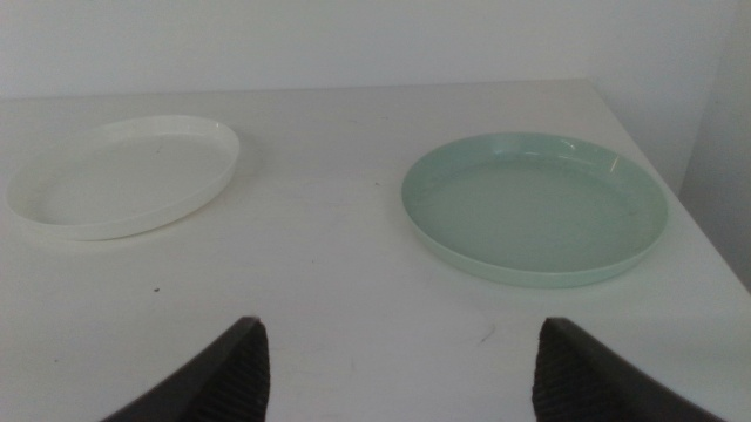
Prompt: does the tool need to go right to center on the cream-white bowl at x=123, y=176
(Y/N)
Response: N.

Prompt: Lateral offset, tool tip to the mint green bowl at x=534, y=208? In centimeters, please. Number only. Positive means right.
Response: +11.2

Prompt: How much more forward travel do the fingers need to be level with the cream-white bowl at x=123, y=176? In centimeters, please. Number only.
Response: 35.1

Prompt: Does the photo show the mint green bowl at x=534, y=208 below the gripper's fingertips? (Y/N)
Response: N.

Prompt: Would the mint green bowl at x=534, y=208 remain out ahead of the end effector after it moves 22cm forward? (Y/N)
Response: Y.

